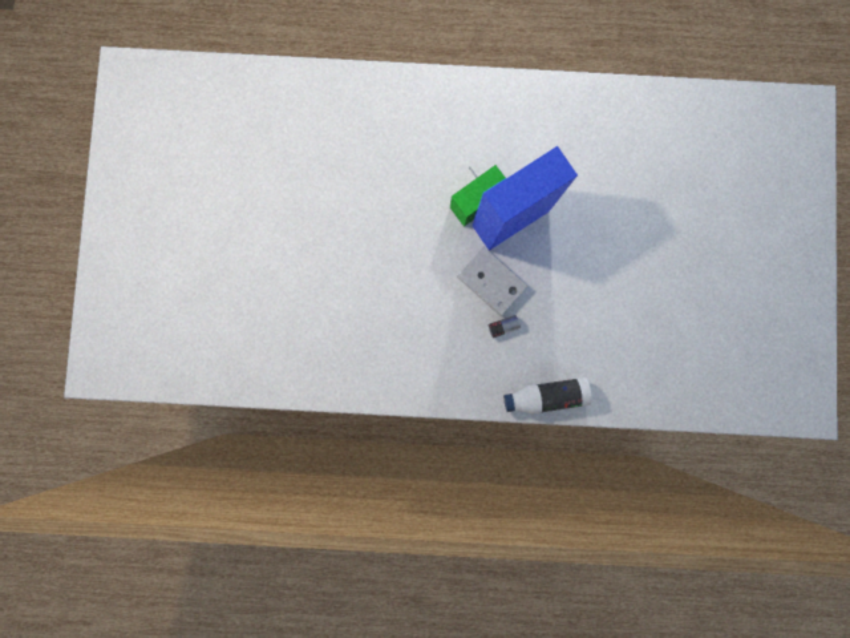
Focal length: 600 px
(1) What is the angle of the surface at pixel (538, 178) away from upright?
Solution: Approx. 90 deg.
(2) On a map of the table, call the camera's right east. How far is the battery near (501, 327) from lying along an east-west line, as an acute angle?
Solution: Approx. 19 deg.
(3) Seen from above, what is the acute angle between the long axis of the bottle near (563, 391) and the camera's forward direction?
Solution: Approx. 80 deg.
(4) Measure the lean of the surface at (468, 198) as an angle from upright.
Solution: Approx. 90 deg.
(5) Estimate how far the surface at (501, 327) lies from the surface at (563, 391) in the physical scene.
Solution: Approx. 0.147 metres.
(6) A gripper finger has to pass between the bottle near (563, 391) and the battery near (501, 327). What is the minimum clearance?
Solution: Approx. 0.095 metres.
